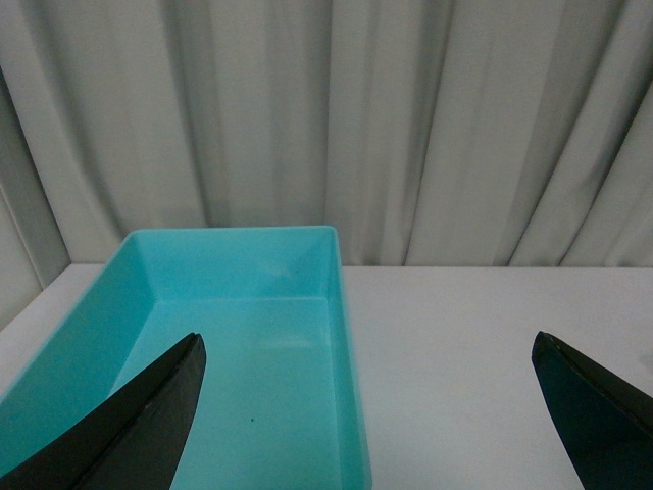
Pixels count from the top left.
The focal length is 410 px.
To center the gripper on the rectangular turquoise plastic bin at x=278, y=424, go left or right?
Left

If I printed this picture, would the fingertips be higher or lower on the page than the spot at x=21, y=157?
Lower

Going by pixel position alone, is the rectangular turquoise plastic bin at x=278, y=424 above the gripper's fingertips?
Nope

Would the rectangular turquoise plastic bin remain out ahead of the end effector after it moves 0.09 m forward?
Yep

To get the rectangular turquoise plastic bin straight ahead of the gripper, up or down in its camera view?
Down

